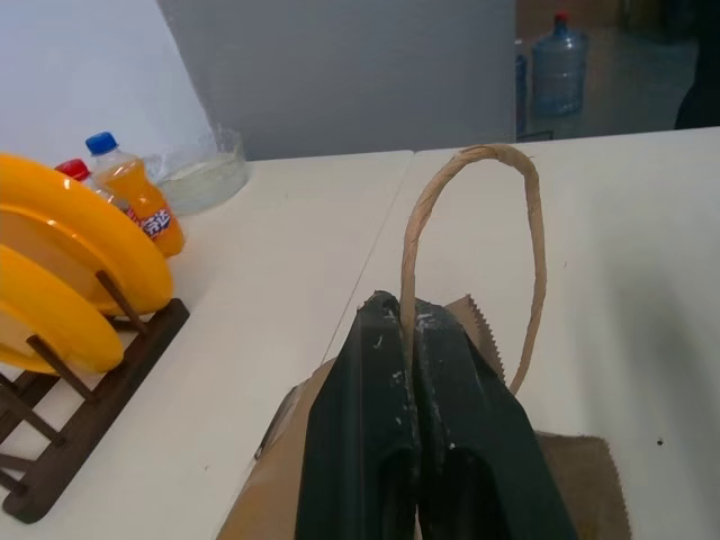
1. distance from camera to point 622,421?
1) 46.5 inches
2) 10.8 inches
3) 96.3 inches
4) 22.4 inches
2
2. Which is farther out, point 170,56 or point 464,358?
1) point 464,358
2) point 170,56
2
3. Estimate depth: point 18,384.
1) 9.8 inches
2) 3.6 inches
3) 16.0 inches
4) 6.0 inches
3
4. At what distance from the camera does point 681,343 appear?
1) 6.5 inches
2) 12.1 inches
2
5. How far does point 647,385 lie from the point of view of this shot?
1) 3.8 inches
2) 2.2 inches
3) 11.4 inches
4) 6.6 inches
3
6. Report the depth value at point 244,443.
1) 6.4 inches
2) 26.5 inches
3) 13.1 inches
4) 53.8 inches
3
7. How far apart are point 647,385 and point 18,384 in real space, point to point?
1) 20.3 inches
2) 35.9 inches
1
